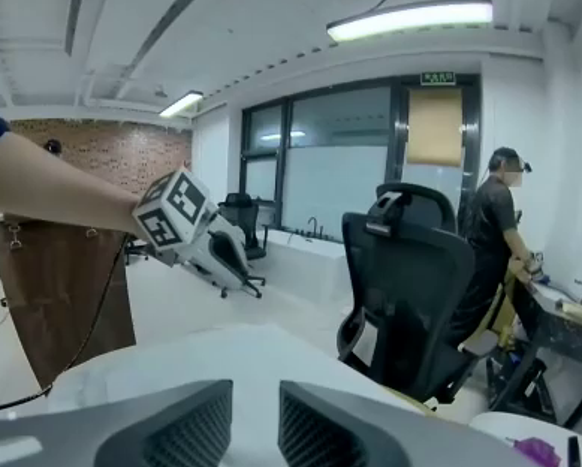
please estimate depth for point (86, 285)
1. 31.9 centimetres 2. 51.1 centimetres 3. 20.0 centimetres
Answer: 2. 51.1 centimetres
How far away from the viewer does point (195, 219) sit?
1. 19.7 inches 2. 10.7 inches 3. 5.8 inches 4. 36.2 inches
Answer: 2. 10.7 inches
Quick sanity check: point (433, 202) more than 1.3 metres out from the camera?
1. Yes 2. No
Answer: 2. No
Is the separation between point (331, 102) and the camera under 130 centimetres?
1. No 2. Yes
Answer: 1. No
